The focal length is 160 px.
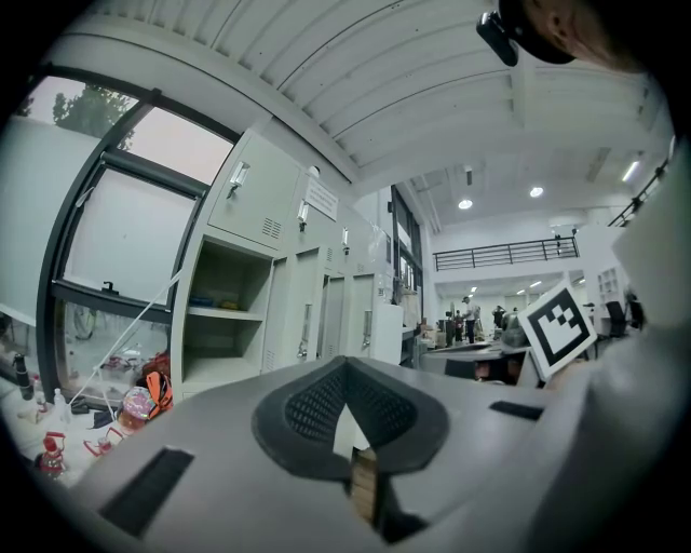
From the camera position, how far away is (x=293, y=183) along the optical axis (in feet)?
2.084

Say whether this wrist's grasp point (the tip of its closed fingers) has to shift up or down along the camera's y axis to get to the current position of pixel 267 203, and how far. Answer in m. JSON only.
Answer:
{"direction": "up", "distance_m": 0.324}

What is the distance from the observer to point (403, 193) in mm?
4572

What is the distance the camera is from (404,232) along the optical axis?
4.334 metres

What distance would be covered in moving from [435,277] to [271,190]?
6.672 metres

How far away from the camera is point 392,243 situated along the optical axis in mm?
2626

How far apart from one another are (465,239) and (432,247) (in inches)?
54.68

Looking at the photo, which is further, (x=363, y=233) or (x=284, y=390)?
(x=363, y=233)

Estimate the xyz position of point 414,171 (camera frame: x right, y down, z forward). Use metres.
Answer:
(0.716, -1.084, 1.430)

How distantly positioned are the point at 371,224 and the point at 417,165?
0.891 meters

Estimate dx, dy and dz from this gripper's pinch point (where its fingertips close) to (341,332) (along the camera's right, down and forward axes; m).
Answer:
(-0.018, 0.178, 0.550)

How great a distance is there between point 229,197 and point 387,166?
1.645 metres

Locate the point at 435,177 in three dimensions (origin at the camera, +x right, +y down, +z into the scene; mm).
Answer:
(2853, -3099, 4250)

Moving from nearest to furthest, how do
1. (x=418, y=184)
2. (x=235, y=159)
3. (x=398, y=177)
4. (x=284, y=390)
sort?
(x=284, y=390), (x=235, y=159), (x=398, y=177), (x=418, y=184)

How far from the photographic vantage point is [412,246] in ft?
16.349

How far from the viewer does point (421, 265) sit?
558.7 cm

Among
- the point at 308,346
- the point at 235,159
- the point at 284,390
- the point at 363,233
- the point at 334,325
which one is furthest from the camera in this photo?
the point at 363,233

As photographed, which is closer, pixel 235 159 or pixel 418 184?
pixel 235 159

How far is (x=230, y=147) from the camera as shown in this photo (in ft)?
3.372

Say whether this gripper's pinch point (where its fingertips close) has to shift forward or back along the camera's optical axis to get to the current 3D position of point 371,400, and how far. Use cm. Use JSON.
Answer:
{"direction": "back", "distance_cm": 3.1}

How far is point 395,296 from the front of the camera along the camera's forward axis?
2.451 meters

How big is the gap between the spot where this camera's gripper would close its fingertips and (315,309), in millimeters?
299

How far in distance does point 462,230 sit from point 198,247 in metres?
7.573

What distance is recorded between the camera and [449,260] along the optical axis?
5768 mm

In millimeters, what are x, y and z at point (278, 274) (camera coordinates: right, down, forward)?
(-233, -7, 553)

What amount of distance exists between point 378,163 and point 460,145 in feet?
2.860
